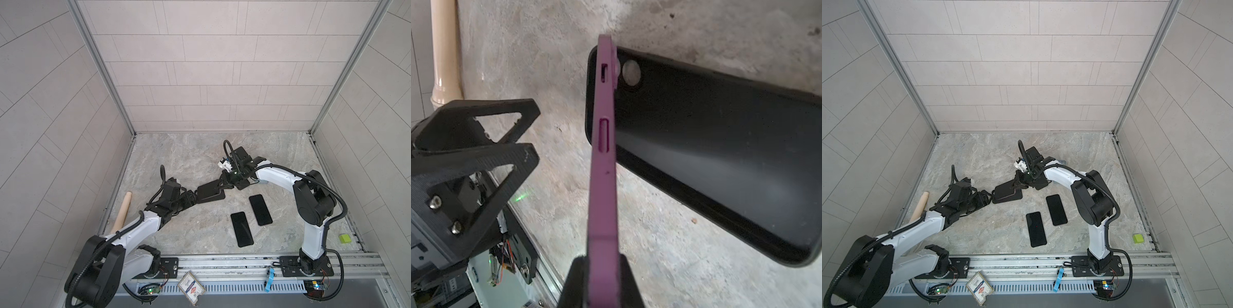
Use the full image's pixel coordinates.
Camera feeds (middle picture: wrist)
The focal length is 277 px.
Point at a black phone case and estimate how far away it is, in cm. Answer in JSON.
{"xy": [726, 156], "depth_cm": 14.8}
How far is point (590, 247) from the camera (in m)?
0.068
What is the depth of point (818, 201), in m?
0.120
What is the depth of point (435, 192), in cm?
16.8
